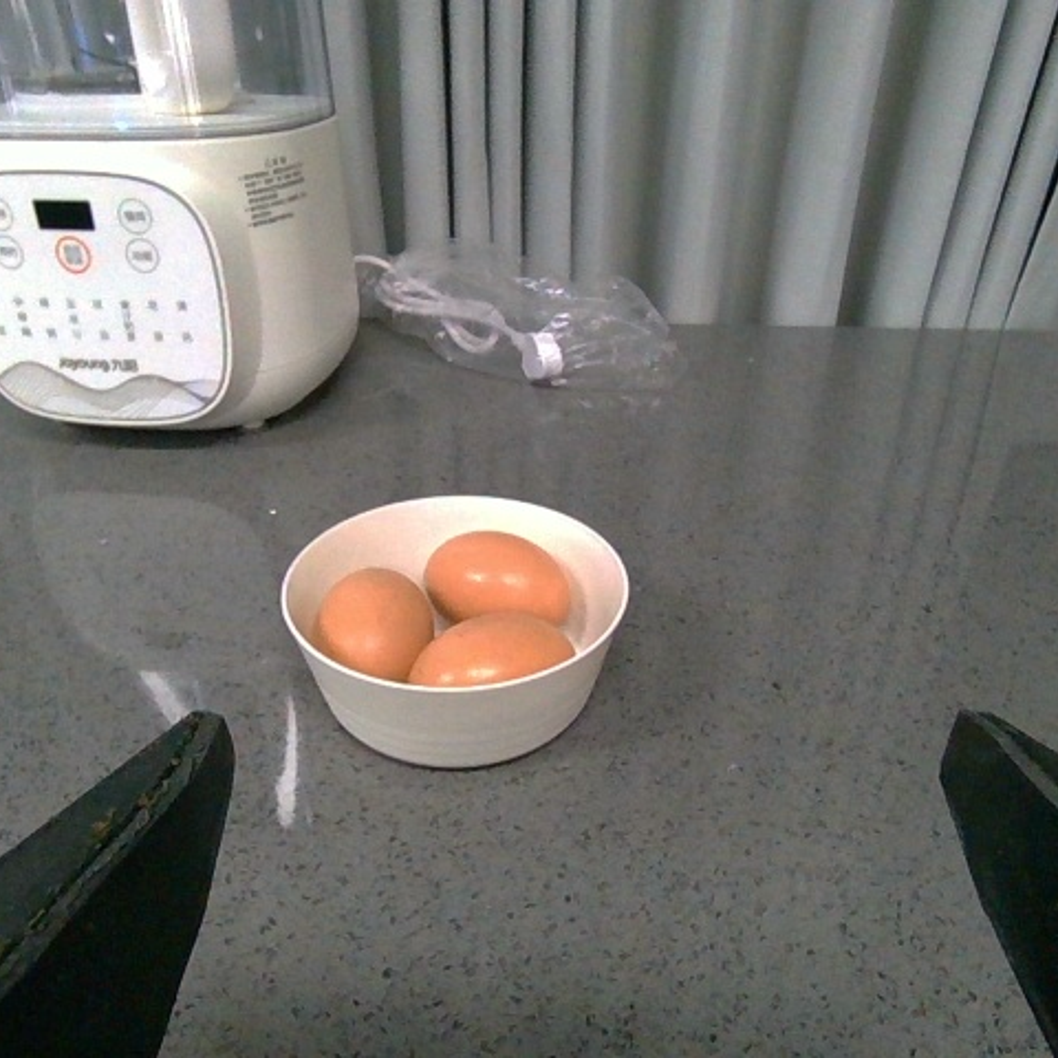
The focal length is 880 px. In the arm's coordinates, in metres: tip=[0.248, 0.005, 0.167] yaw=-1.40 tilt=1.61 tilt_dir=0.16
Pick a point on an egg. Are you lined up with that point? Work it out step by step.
Egg: at (494, 649)
Spot straight below the gripper: below the picture
Offset right in the picture ≈ -0.012 m
Offset up in the picture ≈ 0.149 m
Picture right, in the arm's axes = (cos(yaw), sin(yaw)) = (cos(-1.40), sin(-1.40)) = (0.170, -0.985)
Picture up, in the arm's axes = (-sin(yaw), cos(yaw)) = (0.985, 0.170)
Move = offset right × picture right + offset up × picture up = -0.012 × (0.170, -0.985) + 0.149 × (0.985, 0.170) = (0.145, 0.037) m
New position = tip + move = (0.248, 0.005) + (0.145, 0.037) = (0.393, 0.042) m
Length of the move = √(0.145² + 0.037²) = 0.150 m
Lined up (within 0.02 m)? 0.150 ≥ 0.02, so no
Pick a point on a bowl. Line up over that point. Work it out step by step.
Bowl: at (501, 721)
Spot straight below the gripper: below the picture
Offset right in the picture ≈ -0.009 m
Offset up in the picture ≈ 0.134 m
Picture right, in the arm's axes = (cos(yaw), sin(yaw)) = (cos(-1.40), sin(-1.40)) = (0.170, -0.985)
Picture up, in the arm's axes = (-sin(yaw), cos(yaw)) = (0.985, 0.170)
Move = offset right × picture right + offset up × picture up = -0.009 × (0.170, -0.985) + 0.134 × (0.985, 0.170) = (0.130, 0.032) m
New position = tip + move = (0.248, 0.005) + (0.130, 0.032) = (0.378, 0.037) m
Length of the move = √(0.130² + 0.032²) = 0.134 m
Lined up to begin with (within 0.02 m)? 0.134 ≥ 0.02, so no
